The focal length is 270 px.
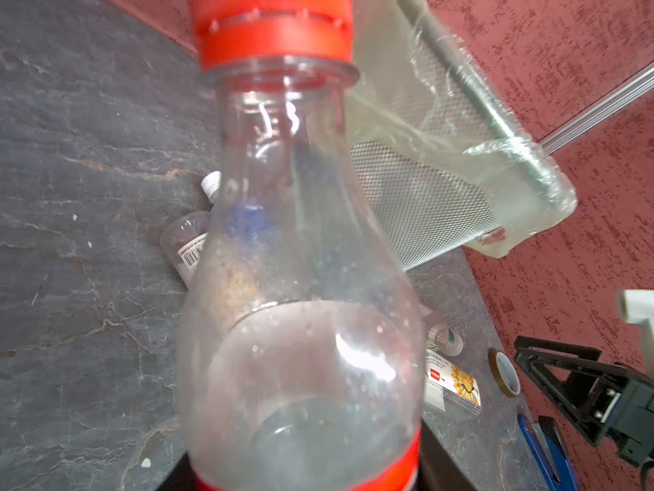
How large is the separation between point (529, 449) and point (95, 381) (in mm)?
745

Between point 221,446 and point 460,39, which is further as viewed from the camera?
point 460,39

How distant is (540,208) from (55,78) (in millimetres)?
501

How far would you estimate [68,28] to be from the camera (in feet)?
1.11

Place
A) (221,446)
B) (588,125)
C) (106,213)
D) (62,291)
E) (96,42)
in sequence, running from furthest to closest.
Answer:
(588,125) > (96,42) > (106,213) > (62,291) > (221,446)

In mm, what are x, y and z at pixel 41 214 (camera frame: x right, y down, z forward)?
(-256, -26, 234)

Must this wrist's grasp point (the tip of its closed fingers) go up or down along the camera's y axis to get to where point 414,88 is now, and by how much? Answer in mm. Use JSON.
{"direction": "up", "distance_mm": 153}

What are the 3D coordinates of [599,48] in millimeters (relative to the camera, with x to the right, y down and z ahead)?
(569, -387, 602)

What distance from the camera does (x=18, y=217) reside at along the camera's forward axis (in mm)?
223

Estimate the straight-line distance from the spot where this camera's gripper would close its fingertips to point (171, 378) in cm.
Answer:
21.0

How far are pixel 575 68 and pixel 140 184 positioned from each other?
2.887ft

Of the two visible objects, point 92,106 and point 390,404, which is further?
point 92,106

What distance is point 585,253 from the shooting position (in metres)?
0.69

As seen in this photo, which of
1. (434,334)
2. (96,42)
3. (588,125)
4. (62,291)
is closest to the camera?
(62,291)

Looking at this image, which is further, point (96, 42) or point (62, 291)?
point (96, 42)

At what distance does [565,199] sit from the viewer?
21.5cm

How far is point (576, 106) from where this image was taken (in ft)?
2.37

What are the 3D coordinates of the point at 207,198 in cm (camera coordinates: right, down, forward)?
(-15.8, -5.7, 35.4)

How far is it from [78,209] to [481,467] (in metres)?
0.64

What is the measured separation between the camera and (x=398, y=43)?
0.629 feet

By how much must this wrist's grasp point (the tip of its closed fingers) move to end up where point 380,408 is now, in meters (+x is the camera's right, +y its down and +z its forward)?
(0.017, -0.016, -0.032)

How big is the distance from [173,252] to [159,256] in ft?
0.12

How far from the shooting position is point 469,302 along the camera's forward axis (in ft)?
2.35

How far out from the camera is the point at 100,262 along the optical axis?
9.73 inches

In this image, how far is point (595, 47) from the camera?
1.971 feet

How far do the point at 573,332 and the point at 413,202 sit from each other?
2.274ft

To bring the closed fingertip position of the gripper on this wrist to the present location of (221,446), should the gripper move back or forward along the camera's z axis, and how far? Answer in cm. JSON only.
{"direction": "back", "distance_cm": 3.5}
